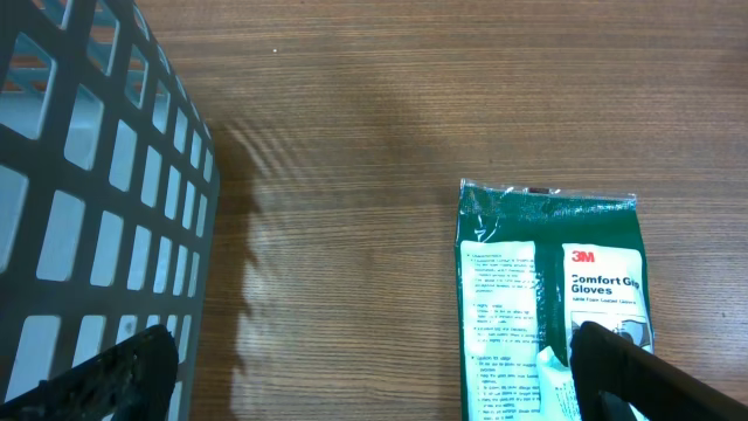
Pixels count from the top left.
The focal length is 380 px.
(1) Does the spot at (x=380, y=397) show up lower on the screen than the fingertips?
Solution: Yes.
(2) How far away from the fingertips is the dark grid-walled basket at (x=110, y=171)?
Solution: 4.8 in away.
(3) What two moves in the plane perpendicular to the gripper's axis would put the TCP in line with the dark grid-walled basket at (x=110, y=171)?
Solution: Shift 4.0 in left and 0.9 in up.
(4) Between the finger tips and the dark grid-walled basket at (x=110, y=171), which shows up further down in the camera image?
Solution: In the camera image, the finger tips appear further down.
